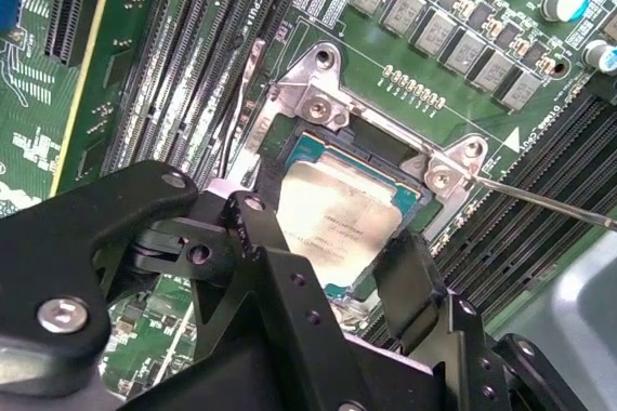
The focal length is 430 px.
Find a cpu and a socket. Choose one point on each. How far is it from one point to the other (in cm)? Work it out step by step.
Cpu: at (339, 208), depth ≈ 14.5 cm
Socket: at (317, 89), depth ≈ 13.0 cm
Difference in the image plane ≈ 3.6 cm
Depth difference = 14.5 − 13.0 = 1.5 cm
Total distance = √(difference in the image plane² + depth difference²) = √(3.6² + 1.5²) = 3.9 cm
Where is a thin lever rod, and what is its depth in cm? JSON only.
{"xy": [561, 208], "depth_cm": 10.6}
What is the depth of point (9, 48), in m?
0.13
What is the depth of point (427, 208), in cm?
15.2
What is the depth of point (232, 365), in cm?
7.1
